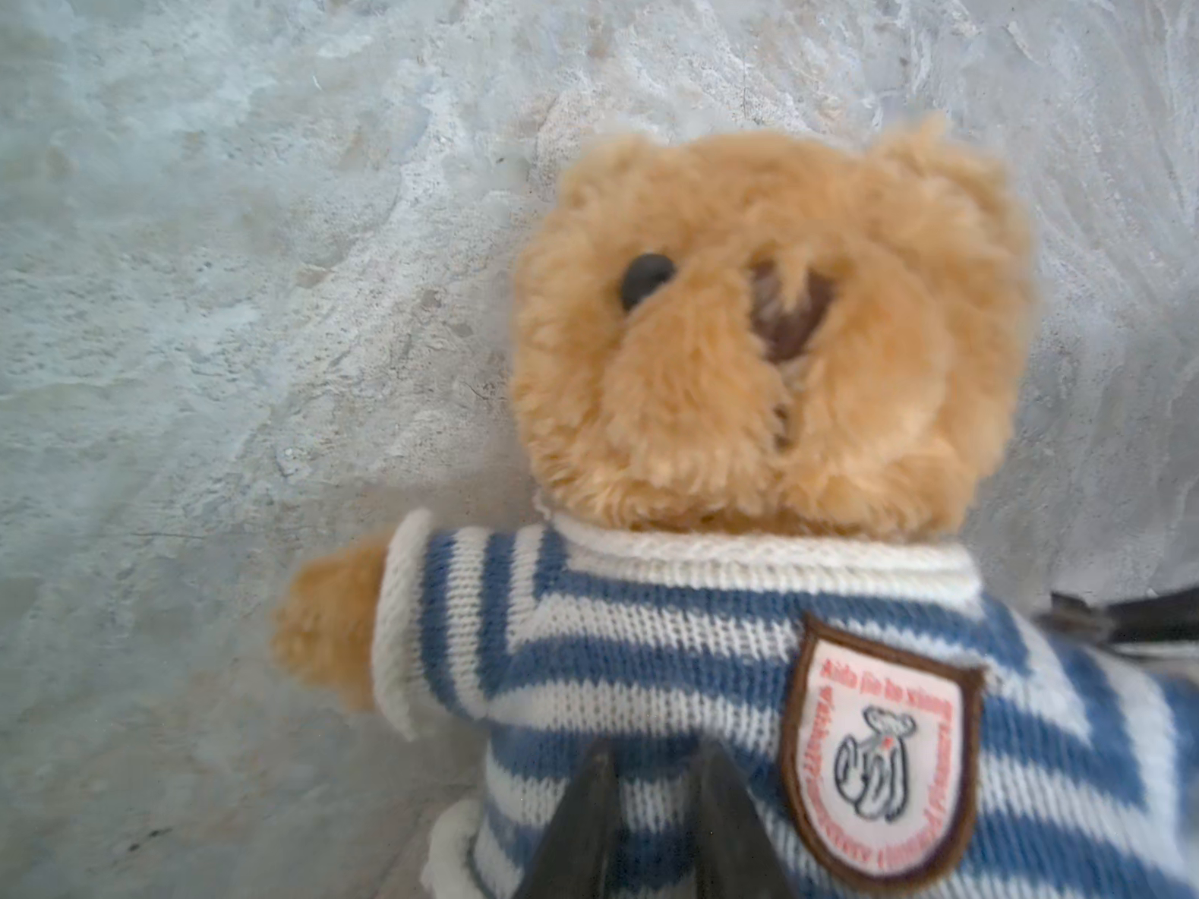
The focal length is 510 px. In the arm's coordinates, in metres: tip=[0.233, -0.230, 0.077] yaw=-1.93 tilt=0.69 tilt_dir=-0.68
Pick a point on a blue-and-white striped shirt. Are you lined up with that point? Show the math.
Blue-and-white striped shirt: at (659, 634)
Where the gripper would land if lowered vertically: (648, 767)
Offset right in the picture ≈ 0.003 m
Offset up in the picture ≈ 0.020 m
Picture right, in the arm's axes = (cos(yaw), sin(yaw)) = (cos(-1.93), sin(-1.93)) = (-0.352, -0.936)
Picture up, in the arm's axes = (-sin(yaw), cos(yaw)) = (0.936, -0.352)
Move = offset right · picture right + offset up · picture up = 0.003 · (-0.352, -0.936) + 0.020 · (0.936, -0.352) = (0.018, -0.010) m
Goal = tip + move = (0.233, -0.230) + (0.018, -0.010) = (0.251, -0.240) m
Distance to move = √(0.018² + (-0.010)²) = 0.021 m
Lined up (within 0.02 m)? 0.021 ≥ 0.02, so no
